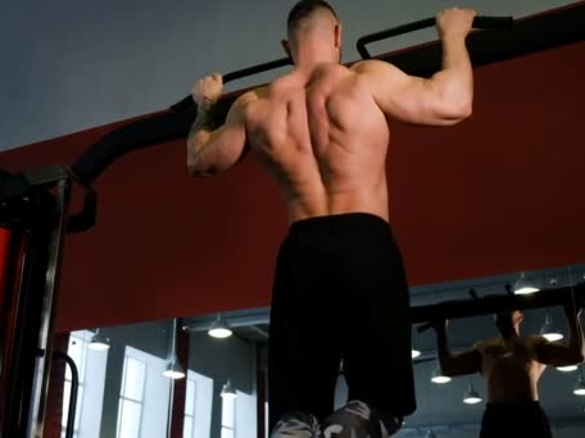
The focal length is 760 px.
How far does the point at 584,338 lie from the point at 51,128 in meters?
2.92

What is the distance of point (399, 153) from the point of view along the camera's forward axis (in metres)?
3.24

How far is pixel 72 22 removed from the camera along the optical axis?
4417 mm

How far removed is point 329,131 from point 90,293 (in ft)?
7.24

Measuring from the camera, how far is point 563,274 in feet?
9.34

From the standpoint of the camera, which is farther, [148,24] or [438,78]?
[148,24]

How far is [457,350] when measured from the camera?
2824 mm

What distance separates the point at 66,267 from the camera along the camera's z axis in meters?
3.80

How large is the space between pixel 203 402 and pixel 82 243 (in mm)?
1074

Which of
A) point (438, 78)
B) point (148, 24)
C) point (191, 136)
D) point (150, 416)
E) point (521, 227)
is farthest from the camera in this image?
point (148, 24)

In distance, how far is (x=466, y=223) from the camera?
9.85ft

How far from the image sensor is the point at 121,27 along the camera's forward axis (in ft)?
13.9

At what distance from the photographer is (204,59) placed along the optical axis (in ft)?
12.7

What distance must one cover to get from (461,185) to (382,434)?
165 cm

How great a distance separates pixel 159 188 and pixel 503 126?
5.47 feet

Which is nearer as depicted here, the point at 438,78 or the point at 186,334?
the point at 438,78

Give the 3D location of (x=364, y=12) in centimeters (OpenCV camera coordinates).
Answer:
(34, -97, 354)

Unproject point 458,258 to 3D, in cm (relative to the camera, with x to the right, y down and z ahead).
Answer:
(65, 15, 298)

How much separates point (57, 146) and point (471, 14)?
2683 mm

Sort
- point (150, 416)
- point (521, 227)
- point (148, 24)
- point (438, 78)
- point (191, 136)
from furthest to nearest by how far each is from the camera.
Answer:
point (148, 24) → point (150, 416) → point (521, 227) → point (191, 136) → point (438, 78)

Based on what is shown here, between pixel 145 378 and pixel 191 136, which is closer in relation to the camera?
pixel 191 136

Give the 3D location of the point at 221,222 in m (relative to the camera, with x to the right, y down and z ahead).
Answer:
(-0.33, 0.01, 3.51)

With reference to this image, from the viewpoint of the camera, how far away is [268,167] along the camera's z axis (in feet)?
6.46
